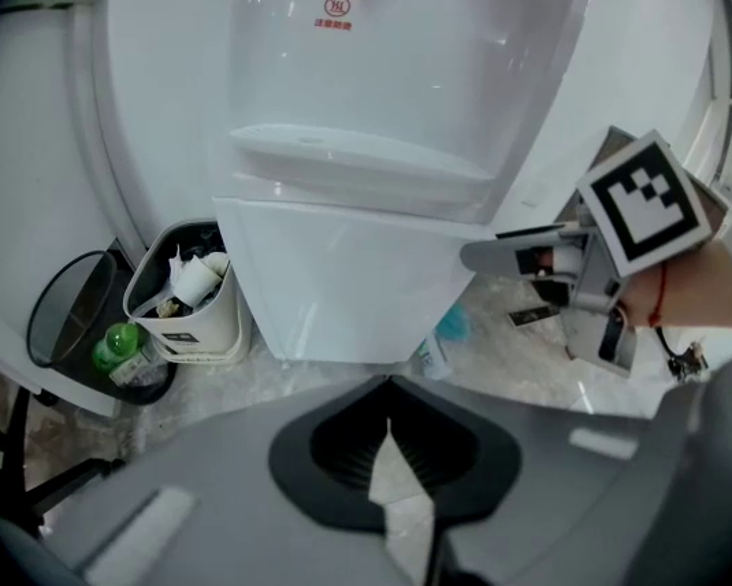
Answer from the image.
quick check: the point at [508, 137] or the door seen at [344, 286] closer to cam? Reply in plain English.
The point at [508, 137], by the look of it.
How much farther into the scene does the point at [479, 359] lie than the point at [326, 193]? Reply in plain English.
Something like 0.376 metres.
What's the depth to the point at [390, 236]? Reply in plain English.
0.196 metres.
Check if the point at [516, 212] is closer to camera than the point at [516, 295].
Yes
